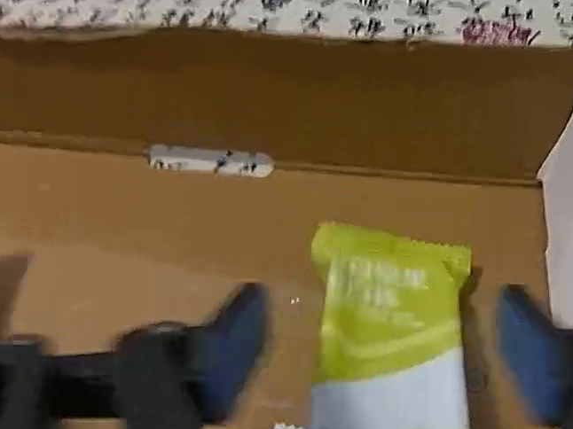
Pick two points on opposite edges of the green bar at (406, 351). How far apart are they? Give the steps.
Real size ≈ 4.1 cm
Endpoints: (318, 349), (463, 353)
Size in pixels = √((463 − 318)² + (353 − 349)²) = 145 px
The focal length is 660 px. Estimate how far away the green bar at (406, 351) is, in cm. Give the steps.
Distance from the camera = focal length × real size ÷ size in pixels = 660 × 4.1 ÷ 145 = 18.7 cm
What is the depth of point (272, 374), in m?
0.21
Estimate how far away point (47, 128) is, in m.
0.29
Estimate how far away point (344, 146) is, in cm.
27.6
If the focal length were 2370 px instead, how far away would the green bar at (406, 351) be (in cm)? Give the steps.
Distance from the camera = focal length × real size ÷ size in pixels = 2370 × 4.1 ÷ 145 = 67.0 cm
